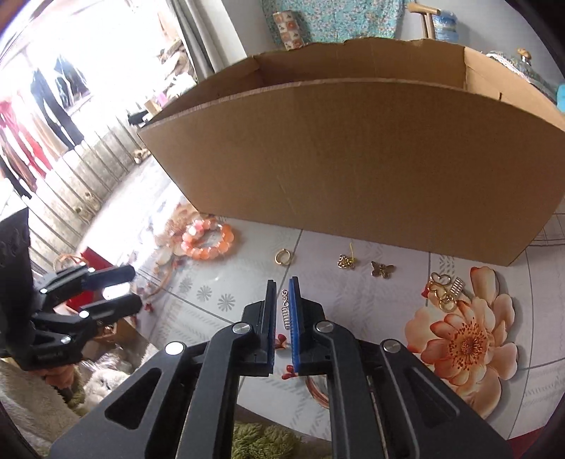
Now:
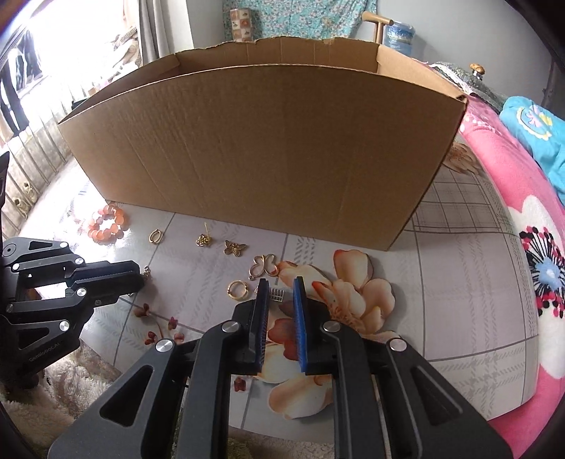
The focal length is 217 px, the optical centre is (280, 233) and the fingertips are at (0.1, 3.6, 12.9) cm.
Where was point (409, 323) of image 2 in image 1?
[524, 334]
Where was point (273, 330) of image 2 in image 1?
[425, 351]
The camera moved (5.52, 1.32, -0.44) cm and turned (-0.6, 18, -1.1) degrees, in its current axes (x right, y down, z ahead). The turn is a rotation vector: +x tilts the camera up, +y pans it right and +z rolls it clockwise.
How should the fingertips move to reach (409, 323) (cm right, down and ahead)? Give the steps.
Match in image 1: (524, 334)
Lens distortion: too large to triangulate
Depth by eye ≈ 11.0 cm
Right of the camera ≈ 8.1 cm
Down from the camera ≈ 5.6 cm
From the fingertips = (right, down, depth) - fingertips = (8.1, 5.6, 11.0) - (0.1, 3.6, 12.9) = (8.0, 2.0, -1.9) cm
Would closing now pinch that exact spot? no
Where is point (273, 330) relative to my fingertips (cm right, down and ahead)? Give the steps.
Match in image 1: (425, 351)
Lens distortion: too large to triangulate
Depth by eye ≈ 11.8 cm
Right of the camera ≈ -0.4 cm
Down from the camera ≈ 5.7 cm
From the fingertips = (right, down, depth) - fingertips = (-0.4, 5.7, 11.8) - (0.1, 3.6, 12.9) = (-0.5, 2.1, -1.1) cm
Would closing now pinch that exact spot? maybe
